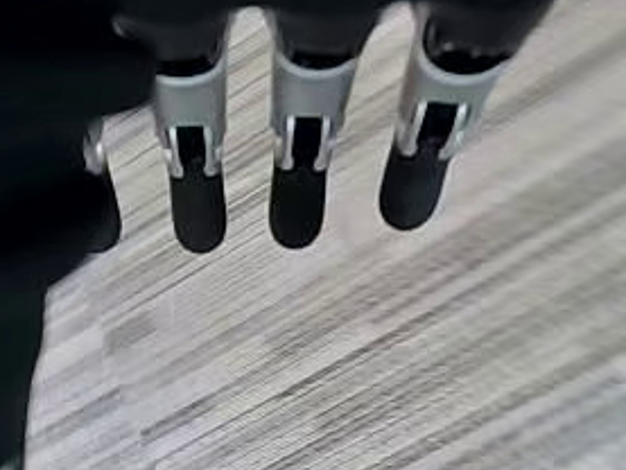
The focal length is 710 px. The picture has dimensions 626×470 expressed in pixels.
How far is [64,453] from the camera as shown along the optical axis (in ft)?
2.102

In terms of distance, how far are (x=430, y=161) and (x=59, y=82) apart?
0.462 feet

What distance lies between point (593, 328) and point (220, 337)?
0.312 m

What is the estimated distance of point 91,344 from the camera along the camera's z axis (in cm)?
69.3

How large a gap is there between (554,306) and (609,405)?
9.2cm

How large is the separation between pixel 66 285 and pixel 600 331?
1.628 feet

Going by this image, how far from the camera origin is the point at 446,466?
0.596m

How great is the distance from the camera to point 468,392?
0.622 m

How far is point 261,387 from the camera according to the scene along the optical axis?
64.8cm

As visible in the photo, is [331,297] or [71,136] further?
[331,297]

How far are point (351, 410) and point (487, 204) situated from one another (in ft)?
0.729

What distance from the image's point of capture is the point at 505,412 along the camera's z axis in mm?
610

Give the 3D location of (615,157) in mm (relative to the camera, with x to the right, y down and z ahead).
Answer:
(251, -59, 705)

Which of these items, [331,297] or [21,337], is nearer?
[21,337]

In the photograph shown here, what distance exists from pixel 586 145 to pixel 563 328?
172 millimetres

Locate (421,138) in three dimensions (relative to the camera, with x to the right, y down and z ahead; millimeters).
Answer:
(22, -20, 171)

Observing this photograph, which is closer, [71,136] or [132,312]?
[71,136]

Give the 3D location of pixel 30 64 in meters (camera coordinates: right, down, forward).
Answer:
(-0.018, -0.011, 0.046)

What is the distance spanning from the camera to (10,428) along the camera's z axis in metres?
0.056

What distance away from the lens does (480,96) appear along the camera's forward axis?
0.153m

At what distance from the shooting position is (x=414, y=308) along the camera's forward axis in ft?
2.184
